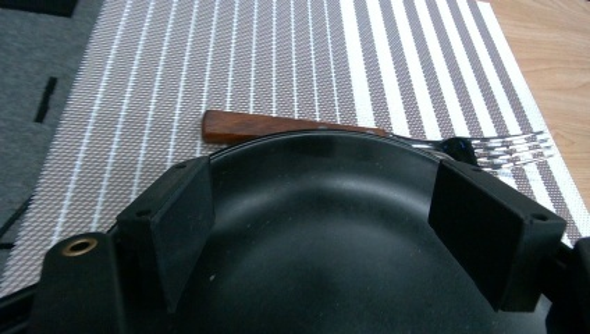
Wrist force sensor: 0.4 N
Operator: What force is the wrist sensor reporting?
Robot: The wrist sensor is reporting 0.4 N.
Operator: In three-dimensional space, how far apart are pixel (465,91) and the wooden-handled steel fork at (277,124)?
Robot: 14.8 cm
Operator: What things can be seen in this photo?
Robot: There is a black bowl or pan, a fork with a wooden handle, a striped mat, and the black gripper fingers.
Operator: Depth to pixel (465,91), please.
Robot: 21.7 cm
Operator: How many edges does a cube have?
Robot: A cube has 12 edges.
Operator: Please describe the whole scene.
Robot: A dark, round dish fills the lower part of the view, with black gripper fingers on either side. Behind it, a fork lies across a striped mat. A light wood surface shows at the top right, and a dark grey surface shows on the left.
Operator: distance camera the wooden-handled steel fork at (277,124)
Robot: 15.7 cm
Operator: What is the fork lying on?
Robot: On the striped mat.
